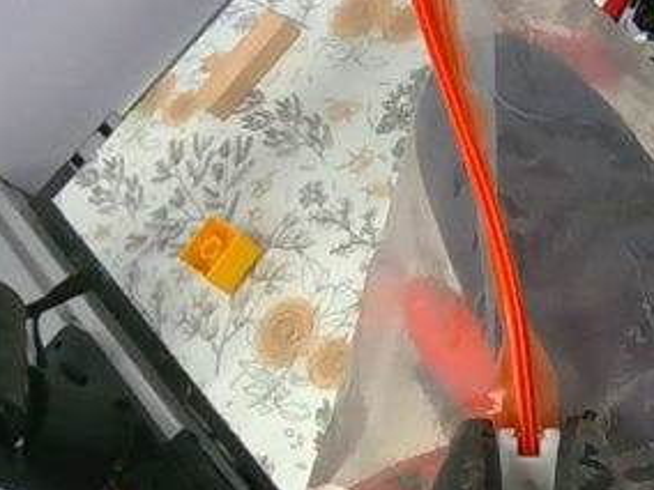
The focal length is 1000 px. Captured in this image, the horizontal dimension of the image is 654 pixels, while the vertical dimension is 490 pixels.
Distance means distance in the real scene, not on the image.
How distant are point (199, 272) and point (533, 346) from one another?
1.537 ft

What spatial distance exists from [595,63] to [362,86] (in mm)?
411

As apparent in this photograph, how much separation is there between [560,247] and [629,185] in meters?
0.02

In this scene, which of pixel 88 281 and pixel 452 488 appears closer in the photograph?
pixel 452 488

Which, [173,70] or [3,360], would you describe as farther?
[173,70]

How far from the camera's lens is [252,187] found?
61.9cm

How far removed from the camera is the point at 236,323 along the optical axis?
1.867 ft

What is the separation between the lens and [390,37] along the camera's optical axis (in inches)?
24.18

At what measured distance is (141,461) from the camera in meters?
0.54

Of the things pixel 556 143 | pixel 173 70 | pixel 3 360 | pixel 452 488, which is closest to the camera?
pixel 452 488

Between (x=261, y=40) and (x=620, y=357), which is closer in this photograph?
(x=620, y=357)

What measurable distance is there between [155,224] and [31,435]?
18.9cm

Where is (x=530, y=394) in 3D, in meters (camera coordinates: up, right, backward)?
(-0.022, 0.030, -0.146)

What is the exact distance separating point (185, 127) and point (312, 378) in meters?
0.24

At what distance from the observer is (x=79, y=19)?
2.551 ft

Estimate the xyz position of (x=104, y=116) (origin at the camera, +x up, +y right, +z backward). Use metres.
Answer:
(0.096, -0.162, -0.817)

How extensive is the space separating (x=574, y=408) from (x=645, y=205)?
4.6 centimetres

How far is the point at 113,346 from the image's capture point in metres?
0.60

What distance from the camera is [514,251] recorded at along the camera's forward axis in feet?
0.54

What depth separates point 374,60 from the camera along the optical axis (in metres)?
0.61

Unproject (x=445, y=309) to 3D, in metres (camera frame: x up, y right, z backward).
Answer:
(-0.011, 0.021, -0.175)

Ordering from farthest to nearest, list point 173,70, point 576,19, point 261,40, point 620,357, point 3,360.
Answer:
point 173,70 > point 261,40 > point 3,360 > point 576,19 > point 620,357

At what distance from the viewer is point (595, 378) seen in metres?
0.15
